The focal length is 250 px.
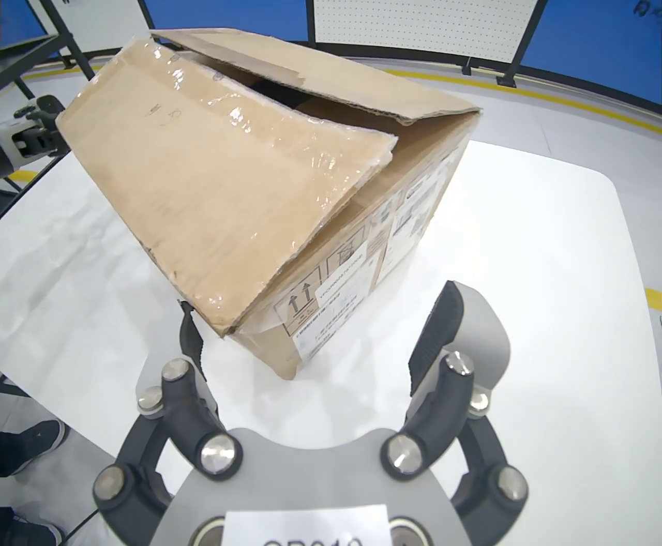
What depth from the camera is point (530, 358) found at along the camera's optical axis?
25.2 cm

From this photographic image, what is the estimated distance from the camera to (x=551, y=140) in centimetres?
137.5

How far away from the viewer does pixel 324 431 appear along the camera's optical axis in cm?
23.9

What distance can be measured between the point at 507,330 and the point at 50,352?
1.733ft

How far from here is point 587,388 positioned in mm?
234

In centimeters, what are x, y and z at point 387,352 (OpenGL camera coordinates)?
(7.3, -8.0, -26.6)

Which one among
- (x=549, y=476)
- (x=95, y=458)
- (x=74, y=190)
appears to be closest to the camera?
(x=549, y=476)

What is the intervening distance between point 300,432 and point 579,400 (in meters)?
0.280

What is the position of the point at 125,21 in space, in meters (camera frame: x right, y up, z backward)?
(-1.672, 2.274, -1.962)

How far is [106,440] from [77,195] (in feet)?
1.337

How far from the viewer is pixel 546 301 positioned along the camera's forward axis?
0.276 m

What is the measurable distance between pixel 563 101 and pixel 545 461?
2473 mm

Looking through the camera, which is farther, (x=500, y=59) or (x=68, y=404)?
(x=500, y=59)

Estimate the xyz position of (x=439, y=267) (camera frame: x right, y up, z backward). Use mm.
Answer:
(150, 11, -305)

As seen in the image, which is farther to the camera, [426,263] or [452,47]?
[452,47]

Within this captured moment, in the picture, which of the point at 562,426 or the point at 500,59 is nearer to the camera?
the point at 562,426

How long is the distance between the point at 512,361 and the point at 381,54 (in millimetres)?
2435

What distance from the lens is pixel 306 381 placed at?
0.260 meters

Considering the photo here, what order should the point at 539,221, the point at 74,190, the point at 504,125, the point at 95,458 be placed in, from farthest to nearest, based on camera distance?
the point at 504,125
the point at 95,458
the point at 74,190
the point at 539,221

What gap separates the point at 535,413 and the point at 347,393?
0.184 m

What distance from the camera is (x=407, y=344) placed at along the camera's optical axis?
0.879 feet

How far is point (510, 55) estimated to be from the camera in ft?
5.127

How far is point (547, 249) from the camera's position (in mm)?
306
